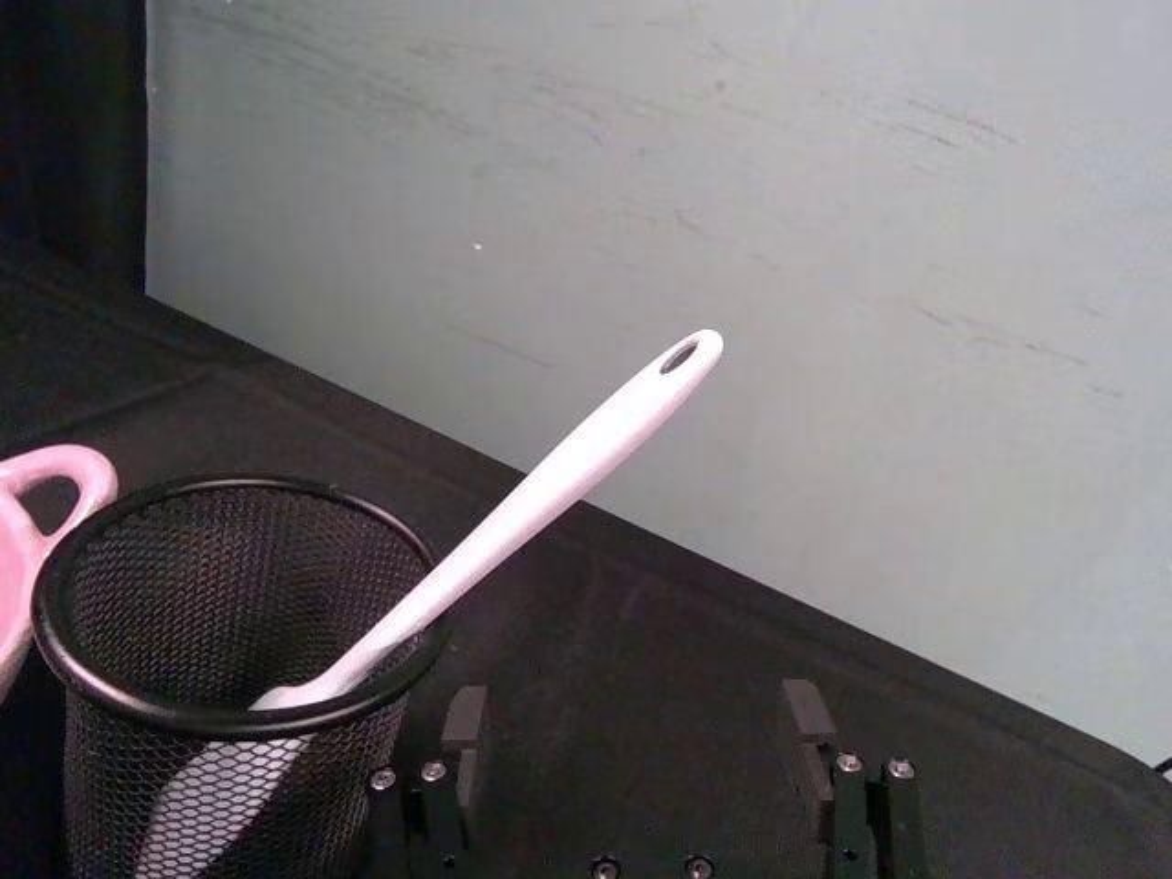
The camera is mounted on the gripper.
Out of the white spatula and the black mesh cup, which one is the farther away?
black mesh cup
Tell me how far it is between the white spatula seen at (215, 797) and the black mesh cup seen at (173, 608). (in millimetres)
74
